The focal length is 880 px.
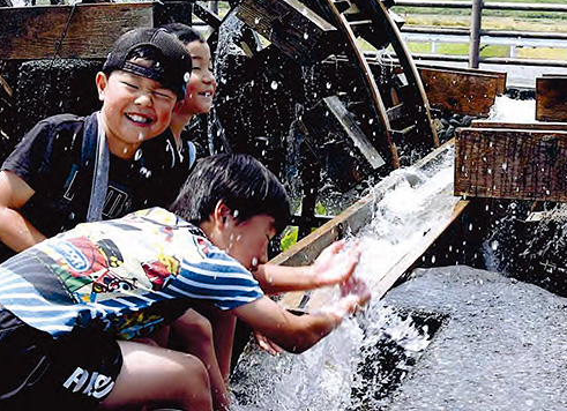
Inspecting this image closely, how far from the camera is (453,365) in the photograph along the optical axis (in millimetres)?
2986

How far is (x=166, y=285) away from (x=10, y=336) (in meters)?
0.44

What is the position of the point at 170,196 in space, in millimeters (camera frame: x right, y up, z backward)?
(-388, 30, -3002)

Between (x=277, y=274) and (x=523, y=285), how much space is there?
1557mm

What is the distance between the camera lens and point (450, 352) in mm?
3082

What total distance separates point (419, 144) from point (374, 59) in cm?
116

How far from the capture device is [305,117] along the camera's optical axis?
706cm

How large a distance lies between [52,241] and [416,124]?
5.68 metres

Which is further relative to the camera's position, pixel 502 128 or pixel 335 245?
pixel 502 128

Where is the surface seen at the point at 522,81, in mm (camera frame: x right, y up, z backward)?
(3942, 2049, -14597)

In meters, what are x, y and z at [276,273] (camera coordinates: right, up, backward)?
(-0.02, -0.20, -2.58)

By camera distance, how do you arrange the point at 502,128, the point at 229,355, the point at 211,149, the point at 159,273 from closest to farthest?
the point at 159,273 → the point at 229,355 → the point at 502,128 → the point at 211,149

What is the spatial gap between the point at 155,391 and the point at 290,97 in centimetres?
518

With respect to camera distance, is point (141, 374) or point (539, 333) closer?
point (141, 374)

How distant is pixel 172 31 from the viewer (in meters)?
3.41

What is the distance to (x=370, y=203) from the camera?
5.16m

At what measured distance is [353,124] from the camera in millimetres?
6986

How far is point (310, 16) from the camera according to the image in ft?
22.4

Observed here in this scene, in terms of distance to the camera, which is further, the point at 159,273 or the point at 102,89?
the point at 102,89

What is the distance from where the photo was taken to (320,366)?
10.6 feet

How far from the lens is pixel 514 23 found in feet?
233

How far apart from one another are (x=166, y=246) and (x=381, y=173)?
4839 mm

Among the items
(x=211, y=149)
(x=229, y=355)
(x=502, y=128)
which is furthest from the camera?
(x=211, y=149)
